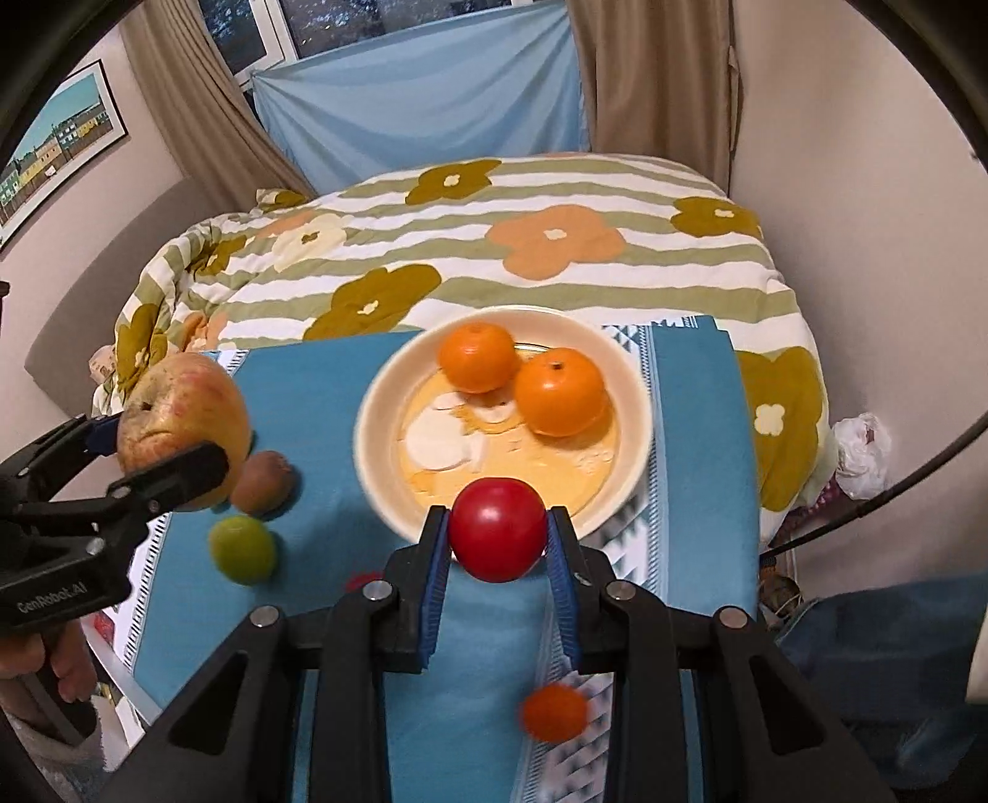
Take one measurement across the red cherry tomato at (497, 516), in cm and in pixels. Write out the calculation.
True size: about 3.2 cm
Edges: (497, 477), (497, 582)
Size in pixels = 582 - 477 = 105 px
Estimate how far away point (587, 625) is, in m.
0.067
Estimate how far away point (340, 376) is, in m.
0.338
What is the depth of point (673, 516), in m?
0.218
